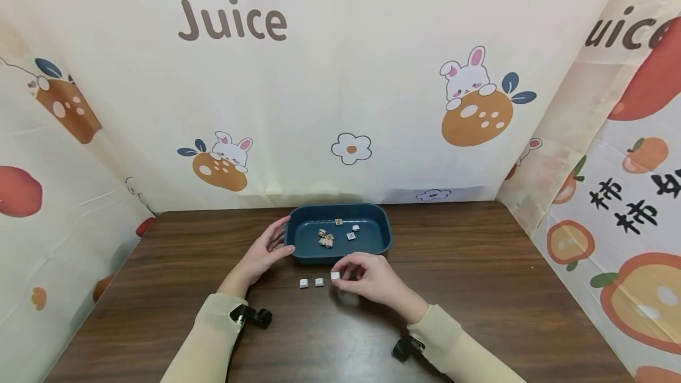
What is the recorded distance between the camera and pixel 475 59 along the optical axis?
0.419 metres

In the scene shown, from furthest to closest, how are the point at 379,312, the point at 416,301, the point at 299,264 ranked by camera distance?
the point at 299,264
the point at 379,312
the point at 416,301

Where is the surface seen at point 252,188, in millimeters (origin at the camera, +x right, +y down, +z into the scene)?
(-223, -11, 626)

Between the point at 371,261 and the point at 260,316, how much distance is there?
0.236 meters

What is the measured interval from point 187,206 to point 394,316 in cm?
61.1

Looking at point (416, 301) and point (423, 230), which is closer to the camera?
point (416, 301)

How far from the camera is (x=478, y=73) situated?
1.426ft

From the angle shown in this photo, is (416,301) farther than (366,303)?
No

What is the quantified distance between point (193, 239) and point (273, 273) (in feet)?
0.804

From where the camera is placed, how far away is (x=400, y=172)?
0.588 metres

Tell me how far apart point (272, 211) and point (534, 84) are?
662 mm

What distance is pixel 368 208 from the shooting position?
2.133ft

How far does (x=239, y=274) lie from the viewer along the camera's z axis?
0.480m

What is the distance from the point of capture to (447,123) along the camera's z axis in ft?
1.639

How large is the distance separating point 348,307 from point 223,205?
1.444ft

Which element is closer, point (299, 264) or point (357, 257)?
point (357, 257)

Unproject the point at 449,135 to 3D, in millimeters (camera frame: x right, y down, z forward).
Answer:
(229, -132, 521)

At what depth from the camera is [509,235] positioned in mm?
643

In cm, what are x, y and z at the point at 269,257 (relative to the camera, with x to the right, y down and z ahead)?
(-14.5, 14.8, 50.4)

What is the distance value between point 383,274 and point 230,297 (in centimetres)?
28.5

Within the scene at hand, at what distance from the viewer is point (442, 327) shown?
38.5 cm

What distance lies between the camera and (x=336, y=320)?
48.8 cm

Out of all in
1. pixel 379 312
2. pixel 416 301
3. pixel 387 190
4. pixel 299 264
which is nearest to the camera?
pixel 416 301
